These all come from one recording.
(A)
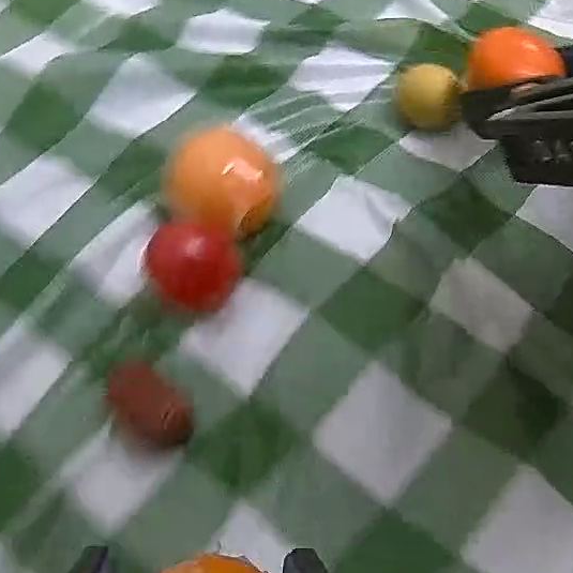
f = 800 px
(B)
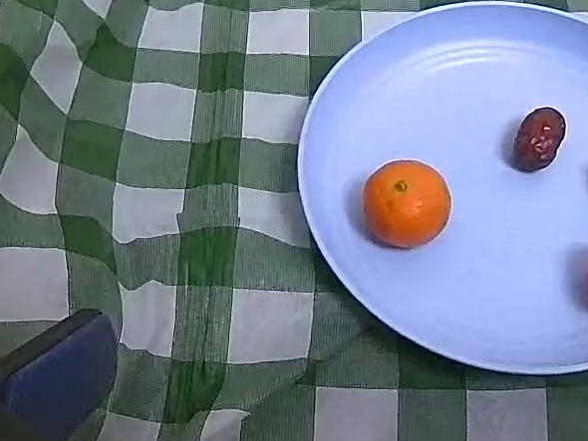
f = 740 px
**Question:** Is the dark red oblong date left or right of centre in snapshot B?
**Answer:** Right

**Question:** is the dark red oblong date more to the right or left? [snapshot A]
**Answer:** Left

